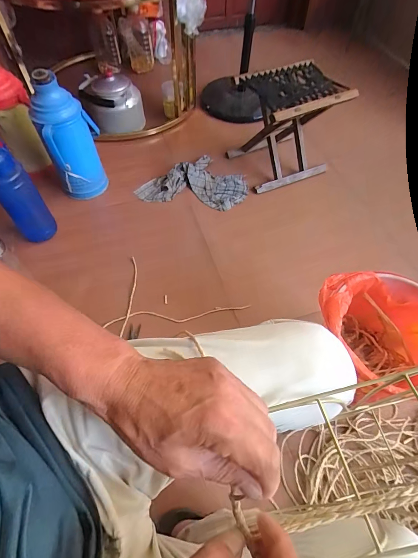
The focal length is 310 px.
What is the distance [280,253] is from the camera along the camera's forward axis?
987 mm

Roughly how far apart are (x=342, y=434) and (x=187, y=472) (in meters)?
0.62

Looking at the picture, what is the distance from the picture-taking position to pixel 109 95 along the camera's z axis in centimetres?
115.6

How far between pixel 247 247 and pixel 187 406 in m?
0.81

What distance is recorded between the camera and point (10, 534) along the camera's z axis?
0.22 metres

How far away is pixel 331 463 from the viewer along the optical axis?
2.143ft

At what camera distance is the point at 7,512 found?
0.741ft

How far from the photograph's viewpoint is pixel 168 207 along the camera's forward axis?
1082 mm

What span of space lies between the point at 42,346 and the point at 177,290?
0.66m

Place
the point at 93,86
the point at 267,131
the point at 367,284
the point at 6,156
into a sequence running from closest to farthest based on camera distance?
the point at 367,284
the point at 6,156
the point at 267,131
the point at 93,86

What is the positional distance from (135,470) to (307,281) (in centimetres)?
76.3

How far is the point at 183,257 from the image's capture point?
0.95 metres

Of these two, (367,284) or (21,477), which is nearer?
(21,477)

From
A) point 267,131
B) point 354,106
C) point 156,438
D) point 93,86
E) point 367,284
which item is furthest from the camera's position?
point 354,106

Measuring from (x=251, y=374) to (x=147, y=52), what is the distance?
186.8cm

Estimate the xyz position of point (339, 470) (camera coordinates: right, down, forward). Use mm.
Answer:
(274, 403, 643)

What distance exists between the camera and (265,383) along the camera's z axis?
0.989ft

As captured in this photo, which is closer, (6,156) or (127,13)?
(6,156)

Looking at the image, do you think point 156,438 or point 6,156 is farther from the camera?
point 6,156

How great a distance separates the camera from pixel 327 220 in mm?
1070

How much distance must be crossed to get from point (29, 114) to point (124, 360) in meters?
0.93

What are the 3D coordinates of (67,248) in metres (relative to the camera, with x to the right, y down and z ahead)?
(-0.475, -0.101, 1.027)

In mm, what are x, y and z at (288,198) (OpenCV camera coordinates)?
(291, -292, 1112)
